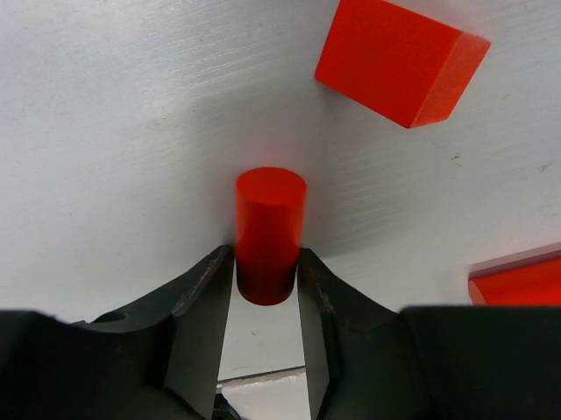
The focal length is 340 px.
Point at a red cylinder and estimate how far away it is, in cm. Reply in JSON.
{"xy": [269, 192], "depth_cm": 11.2}
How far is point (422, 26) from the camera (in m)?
0.083
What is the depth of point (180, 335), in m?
0.069
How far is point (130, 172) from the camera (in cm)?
12.3
